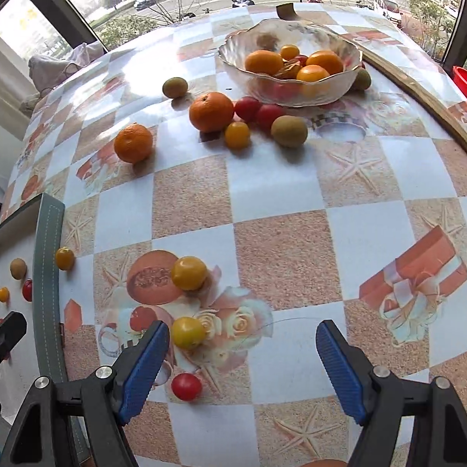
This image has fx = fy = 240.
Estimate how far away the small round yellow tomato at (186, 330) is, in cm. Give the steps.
Physical size ≈ 2.1 cm
Endpoints: (179, 317), (195, 347)
Size in the image = √((195 - 179)² + (347 - 317)²) = 34 px
Depth = focal length · physical size / size in the image = 240 · 2.1 / 34 = 14.8 cm
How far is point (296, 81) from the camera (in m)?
0.128
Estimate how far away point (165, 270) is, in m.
0.168
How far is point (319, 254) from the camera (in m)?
0.150
